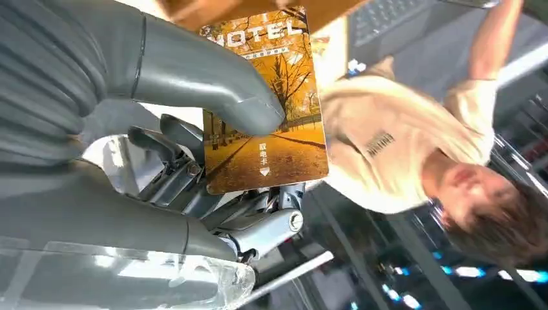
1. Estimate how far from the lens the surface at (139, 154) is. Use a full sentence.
The surface at (139, 154) has a depth from the camera of 168.4 centimeters.
